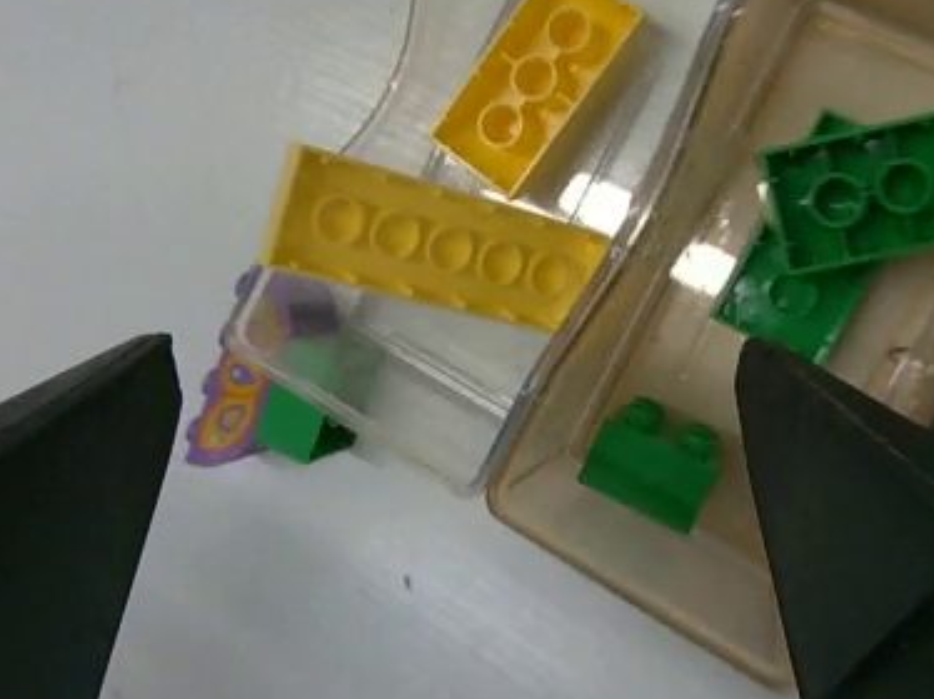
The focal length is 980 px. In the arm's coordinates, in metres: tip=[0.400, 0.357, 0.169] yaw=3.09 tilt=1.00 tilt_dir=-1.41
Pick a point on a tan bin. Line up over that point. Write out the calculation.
Tan bin: at (715, 605)
Going straight down, the gripper lands at: (588, 351)
Gap right in the picture ~ 0.027 m
Gap up in the picture ~ -0.060 m
Picture right, in the arm's axes = (cos(yaw), sin(yaw)) = (cos(3.09), sin(3.09)) = (-0.999, 0.052)
Picture up, in the arm's axes = (-sin(yaw), cos(yaw)) = (-0.052, -0.999)
Move = gap right * picture right + gap up * picture up = 0.027 * (-0.999, 0.052) + (-0.060) * (-0.052, -0.999) = (-0.024, 0.061) m
Target = tip + move = (0.400, 0.357) + (-0.024, 0.061) = (0.376, 0.418) m
Distance to move = sqrt((-0.024)**2 + 0.061**2) = 0.066 m
Already lined up (within 0.02 m)? 0.066 >= 0.02, so no
